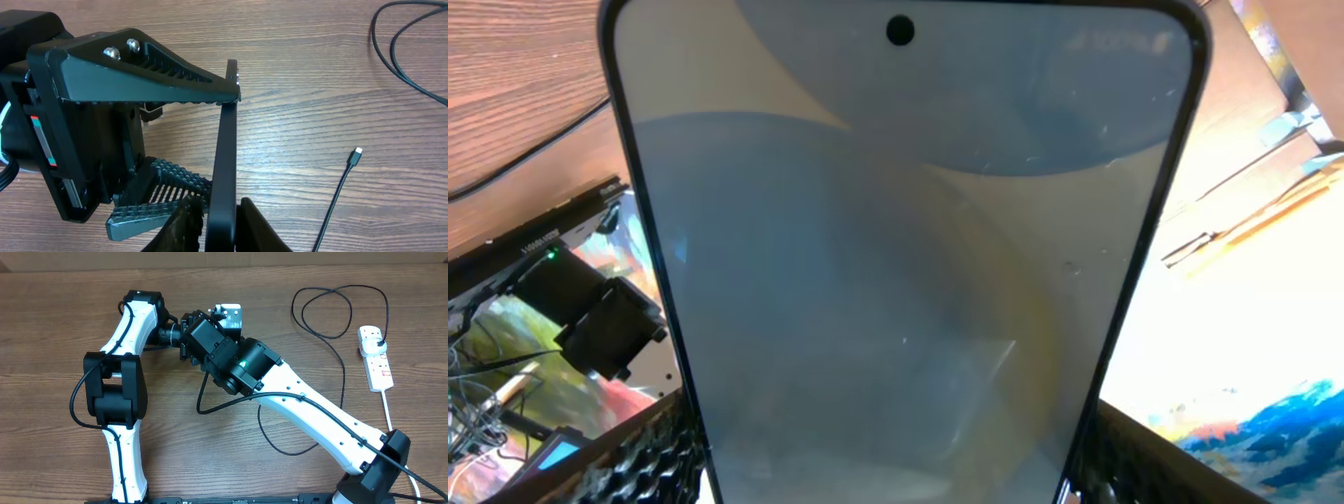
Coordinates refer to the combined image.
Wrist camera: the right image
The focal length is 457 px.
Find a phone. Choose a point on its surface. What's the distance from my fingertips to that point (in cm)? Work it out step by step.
Where the fingertips would meet: at (892, 414), depth ≈ 9.5 cm
Phone: at (896, 252), depth ≈ 7.2 cm
Ahead = object depth − fingertip depth = 7.2 − 9.5 = -2.3 cm
Right of the fingertips ≈ 0.1 cm
Down from the fingertips ≈ -3.4 cm
Total distance = √(ahead² + right² + down²) = √((-2.3)² + 0.1² + (-3.4)²) = 4.1 cm
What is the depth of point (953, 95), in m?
0.062
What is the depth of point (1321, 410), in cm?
113.3
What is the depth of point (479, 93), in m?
0.250
